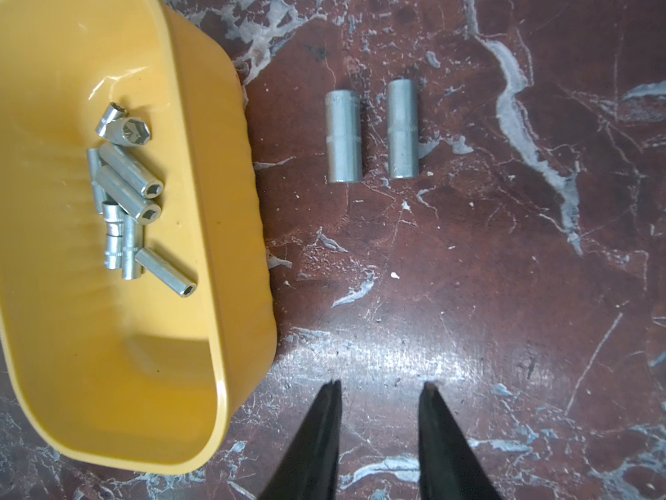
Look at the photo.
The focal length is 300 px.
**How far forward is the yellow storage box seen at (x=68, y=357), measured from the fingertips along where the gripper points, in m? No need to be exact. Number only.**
0.09

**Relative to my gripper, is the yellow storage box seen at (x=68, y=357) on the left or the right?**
left

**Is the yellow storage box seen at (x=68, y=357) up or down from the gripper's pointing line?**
down

